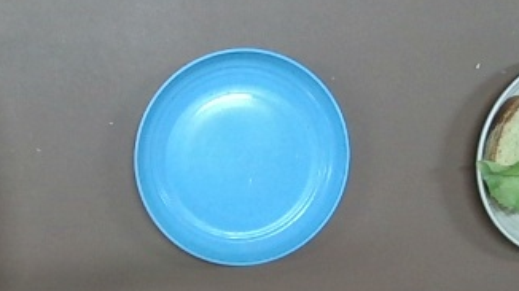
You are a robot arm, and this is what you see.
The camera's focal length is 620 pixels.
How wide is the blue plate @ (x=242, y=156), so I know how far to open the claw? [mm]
199 mm
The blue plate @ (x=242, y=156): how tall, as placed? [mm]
19 mm
